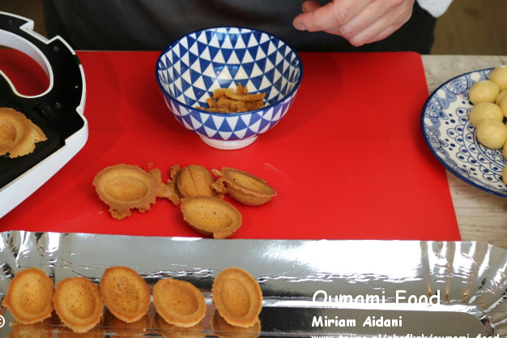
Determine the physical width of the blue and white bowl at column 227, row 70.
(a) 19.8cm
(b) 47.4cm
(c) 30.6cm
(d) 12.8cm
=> (d) 12.8cm
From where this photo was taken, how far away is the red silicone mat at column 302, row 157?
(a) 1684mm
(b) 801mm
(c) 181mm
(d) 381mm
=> (b) 801mm
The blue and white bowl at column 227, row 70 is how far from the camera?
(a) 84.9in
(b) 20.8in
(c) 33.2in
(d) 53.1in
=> (c) 33.2in
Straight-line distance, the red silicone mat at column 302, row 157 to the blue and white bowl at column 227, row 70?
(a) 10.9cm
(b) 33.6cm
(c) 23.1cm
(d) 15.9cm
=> (a) 10.9cm
